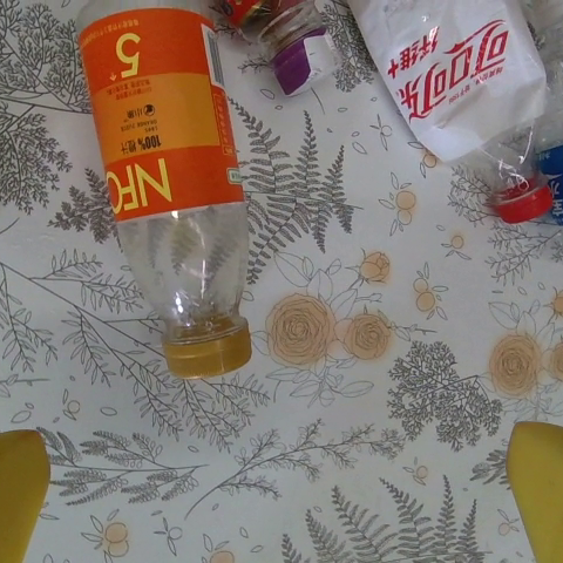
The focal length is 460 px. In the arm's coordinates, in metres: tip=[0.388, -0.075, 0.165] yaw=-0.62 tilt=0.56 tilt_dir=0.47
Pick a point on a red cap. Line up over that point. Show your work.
Red cap: at (521, 204)
Spot straight below the gripper: (203, 373)
Error right in the image: about 0.186 m
Error up in the image: about 0.084 m
Image right, in the arm's axes = (cos(yaw), sin(yaw)) = (cos(-0.62), sin(-0.62)) = (0.814, -0.581)
Image up, in the arm's axes = (-sin(yaw), cos(yaw)) = (0.581, 0.814)
Move = error right * image right + error up * image up = 0.186 * (0.814, -0.581) + 0.084 * (0.581, 0.814) = (0.200, -0.040) m
Target = tip + move = (0.388, -0.075) + (0.200, -0.040) = (0.588, -0.115) m
Distance to move = sqrt(0.200^2 + (-0.040)^2) = 0.204 m
Already lined up (within 0.02 m)? 0.204 >= 0.02, so no
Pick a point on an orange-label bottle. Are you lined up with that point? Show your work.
Orange-label bottle: at (153, 70)
Spot straight below the gripper: (203, 373)
Error right in the image: about -0.021 m
Error up in the image: about 0.119 m
Image right, in the arm's axes = (cos(yaw), sin(yaw)) = (cos(-0.62), sin(-0.62)) = (0.814, -0.581)
Image up, in the arm's axes = (-sin(yaw), cos(yaw)) = (0.581, 0.814)
Move = error right * image right + error up * image up = -0.021 * (0.814, -0.581) + 0.119 * (0.581, 0.814) = (0.052, 0.109) m
Target = tip + move = (0.388, -0.075) + (0.052, 0.109) = (0.440, 0.034) m
Distance to move = sqrt(0.052^2 + 0.109^2) = 0.121 m
Lined up (within 0.02 m)? 0.121 >= 0.02, so no
